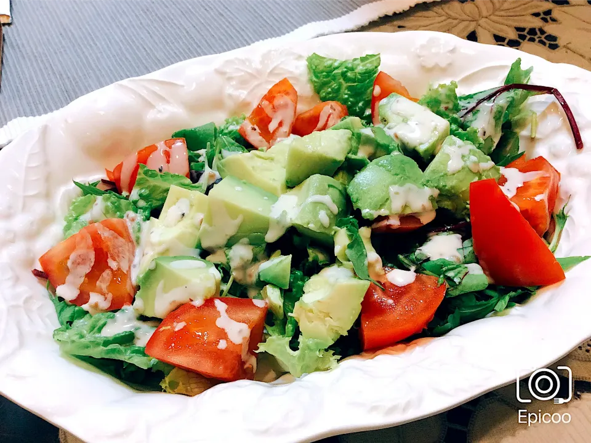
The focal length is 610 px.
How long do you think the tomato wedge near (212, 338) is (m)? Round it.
0.05 metres
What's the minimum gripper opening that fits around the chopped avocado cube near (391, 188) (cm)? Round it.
3 centimetres
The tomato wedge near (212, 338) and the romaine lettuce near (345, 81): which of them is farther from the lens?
the romaine lettuce
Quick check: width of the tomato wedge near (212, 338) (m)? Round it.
0.03 metres
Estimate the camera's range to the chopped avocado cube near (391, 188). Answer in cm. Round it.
27 centimetres
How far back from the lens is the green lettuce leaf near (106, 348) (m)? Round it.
0.25 metres
